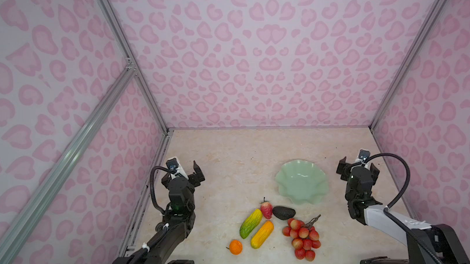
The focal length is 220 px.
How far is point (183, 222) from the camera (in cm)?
61.7
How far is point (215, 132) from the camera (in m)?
1.227
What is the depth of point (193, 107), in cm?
116.3
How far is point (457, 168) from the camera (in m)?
0.766
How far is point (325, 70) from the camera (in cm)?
101.3
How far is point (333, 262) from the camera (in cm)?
79.5
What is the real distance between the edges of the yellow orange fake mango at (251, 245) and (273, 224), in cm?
11.3
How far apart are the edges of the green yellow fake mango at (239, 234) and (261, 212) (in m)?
0.120
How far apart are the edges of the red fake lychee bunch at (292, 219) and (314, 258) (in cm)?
15.7
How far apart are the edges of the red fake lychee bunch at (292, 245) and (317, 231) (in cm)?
10.6
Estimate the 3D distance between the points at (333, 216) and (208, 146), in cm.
69.8
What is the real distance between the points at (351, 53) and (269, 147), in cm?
57.7
